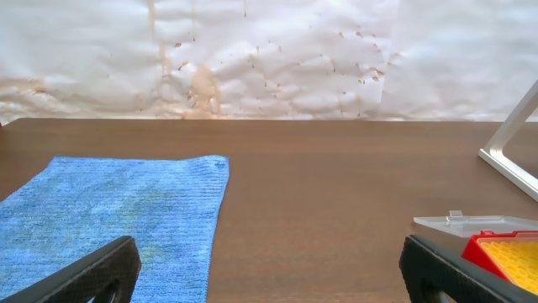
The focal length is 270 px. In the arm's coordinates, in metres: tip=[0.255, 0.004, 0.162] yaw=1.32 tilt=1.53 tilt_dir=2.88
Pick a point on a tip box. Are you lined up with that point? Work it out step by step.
Tip box: pixel (504, 252)
Spot straight below the gripper: below the picture
Error right in the picture ≈ 0.219 m
Error up in the picture ≈ 0.119 m
Picture right, in the arm's axes = (cos(yaw), sin(yaw)) = (cos(1.32), sin(1.32)) = (0.248, 0.969)
Picture up, in the arm's axes = (-sin(yaw), cos(yaw)) = (-0.969, 0.248)
Move = error right · picture right + error up · picture up = 0.219 · (0.248, 0.969) + 0.119 · (-0.969, 0.248) = (-0.061, 0.242) m
New position = tip + move = (0.255, 0.004) + (-0.061, 0.242) = (0.194, 0.246) m
Length of the move = √((-0.061)² + 0.242²) = 0.250 m
Lined up (within 0.02 m)? 0.250 ≥ 0.02, so no
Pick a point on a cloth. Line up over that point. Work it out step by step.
Cloth: pixel (118, 209)
Spot straight below the gripper: below the picture
Error right in the picture ≈ -0.197 m
Error up in the picture ≈ 0.194 m
Picture right, in the arm's axes = (cos(yaw), sin(yaw)) = (cos(1.32), sin(1.32)) = (0.248, 0.969)
Picture up, in the arm's axes = (-sin(yaw), cos(yaw)) = (-0.969, 0.248)
Move = error right · picture right + error up · picture up = -0.197 · (0.248, 0.969) + 0.194 · (-0.969, 0.248) = (-0.237, -0.143) m
New position = tip + move = (0.255, 0.004) + (-0.237, -0.143) = (0.018, -0.139) m
Length of the move = √((-0.237)² + (-0.143)²) = 0.277 m
Lined up to begin with (within 0.02 m)? 0.277 ≥ 0.02, so no
